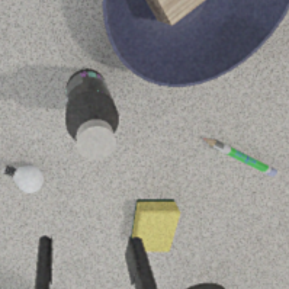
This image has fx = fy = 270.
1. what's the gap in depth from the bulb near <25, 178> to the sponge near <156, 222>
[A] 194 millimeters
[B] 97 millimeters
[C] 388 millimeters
[B] 97 millimeters
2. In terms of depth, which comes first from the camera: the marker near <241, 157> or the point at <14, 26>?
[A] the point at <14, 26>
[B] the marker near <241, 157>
[A] the point at <14, 26>
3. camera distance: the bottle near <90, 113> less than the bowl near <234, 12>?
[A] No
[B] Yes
[B] Yes
